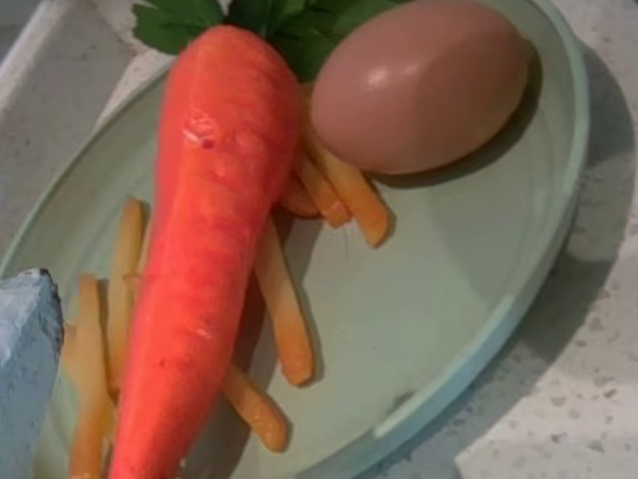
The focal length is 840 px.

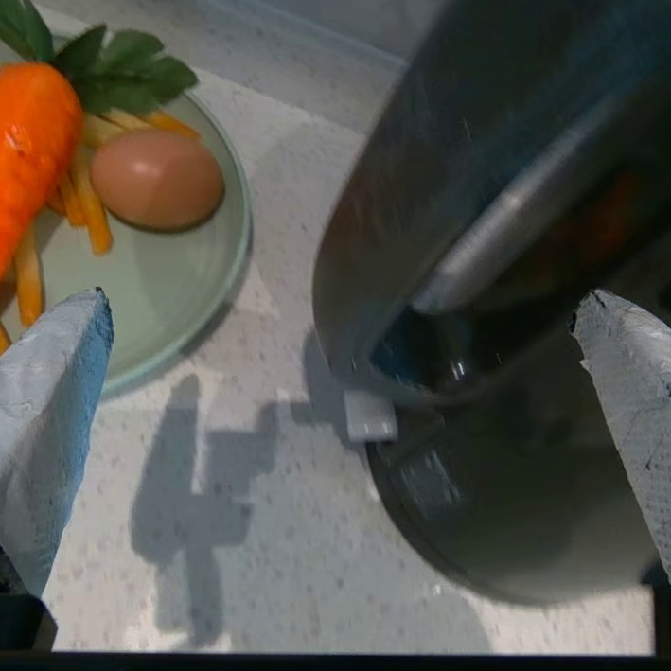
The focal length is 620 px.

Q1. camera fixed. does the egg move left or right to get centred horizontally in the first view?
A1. Left

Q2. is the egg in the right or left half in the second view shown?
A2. Left

